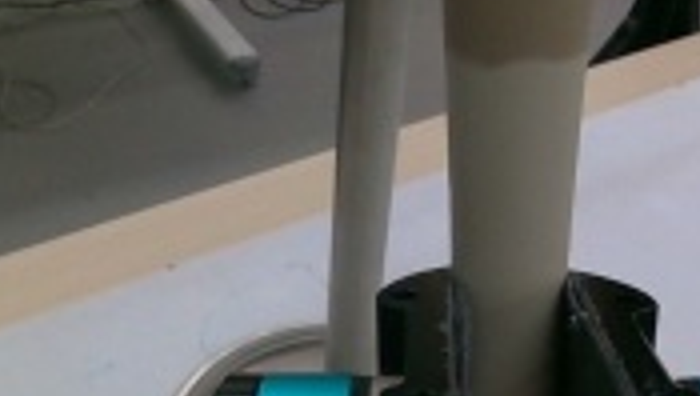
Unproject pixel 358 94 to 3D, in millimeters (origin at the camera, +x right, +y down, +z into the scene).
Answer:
(3, -28, 248)

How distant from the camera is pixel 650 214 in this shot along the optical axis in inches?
19.65

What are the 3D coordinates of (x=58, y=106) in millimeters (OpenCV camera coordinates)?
(-561, -172, 1772)

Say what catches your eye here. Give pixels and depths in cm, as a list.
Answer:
- pale spatula (510, 226): 8.4 cm

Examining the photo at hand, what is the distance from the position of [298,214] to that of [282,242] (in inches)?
1.70

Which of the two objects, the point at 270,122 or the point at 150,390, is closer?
the point at 150,390

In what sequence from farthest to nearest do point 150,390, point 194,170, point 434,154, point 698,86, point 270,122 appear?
point 270,122 > point 194,170 > point 698,86 > point 434,154 > point 150,390

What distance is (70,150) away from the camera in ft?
5.414

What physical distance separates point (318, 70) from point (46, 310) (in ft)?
5.125

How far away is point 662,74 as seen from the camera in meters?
0.669

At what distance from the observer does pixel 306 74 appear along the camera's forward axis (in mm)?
1935

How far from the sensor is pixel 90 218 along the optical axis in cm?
148.8

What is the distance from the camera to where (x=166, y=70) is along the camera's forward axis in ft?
6.280

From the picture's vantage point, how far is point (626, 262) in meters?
0.461

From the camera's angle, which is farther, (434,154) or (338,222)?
(434,154)

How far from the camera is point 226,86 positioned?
187.1 centimetres

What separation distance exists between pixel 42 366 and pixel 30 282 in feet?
0.234
